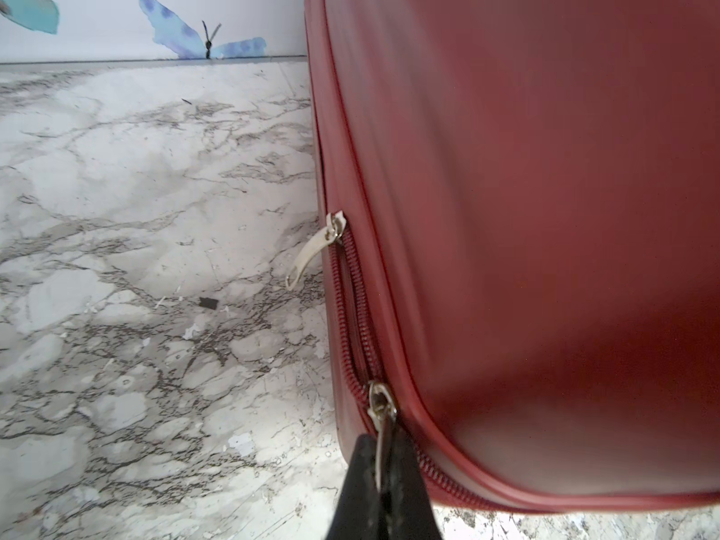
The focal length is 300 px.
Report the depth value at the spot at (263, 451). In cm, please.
21.8 centimetres

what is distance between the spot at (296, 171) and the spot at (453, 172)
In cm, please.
29.1 centimetres

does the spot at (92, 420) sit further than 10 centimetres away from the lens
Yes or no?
Yes

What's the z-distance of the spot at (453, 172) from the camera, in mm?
73 millimetres

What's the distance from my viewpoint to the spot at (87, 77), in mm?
333 millimetres

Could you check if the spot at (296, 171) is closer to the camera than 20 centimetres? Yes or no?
No

